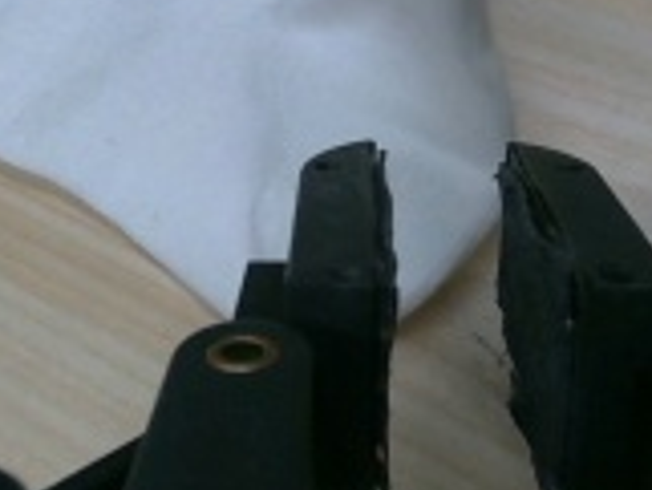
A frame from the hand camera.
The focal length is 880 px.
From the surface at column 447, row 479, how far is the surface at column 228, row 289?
0.038 m
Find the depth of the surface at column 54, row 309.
0.142 m
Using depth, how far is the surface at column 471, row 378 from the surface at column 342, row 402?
0.051 m
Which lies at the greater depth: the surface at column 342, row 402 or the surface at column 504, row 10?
the surface at column 504, row 10
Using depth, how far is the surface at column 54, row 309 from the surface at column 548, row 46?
0.088 m
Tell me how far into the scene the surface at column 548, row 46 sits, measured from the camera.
0.135 m
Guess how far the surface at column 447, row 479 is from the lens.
0.118 m
